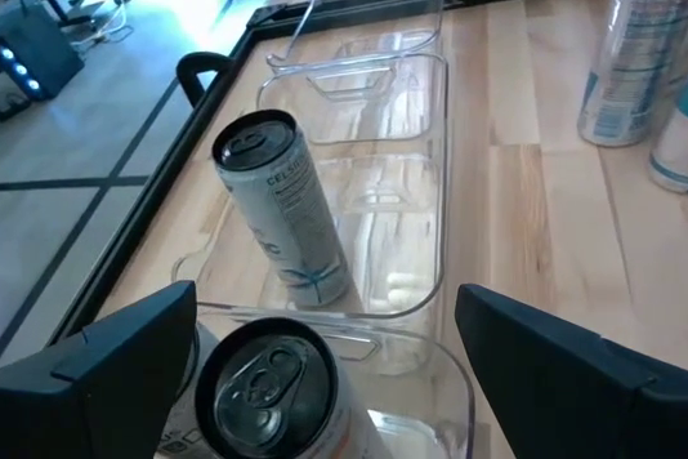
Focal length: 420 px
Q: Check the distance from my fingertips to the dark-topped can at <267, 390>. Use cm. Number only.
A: 6.1
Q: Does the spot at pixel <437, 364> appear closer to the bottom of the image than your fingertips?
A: yes
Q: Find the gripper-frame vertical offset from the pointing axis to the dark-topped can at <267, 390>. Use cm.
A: 5.1 down
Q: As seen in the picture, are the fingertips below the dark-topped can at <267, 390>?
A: no
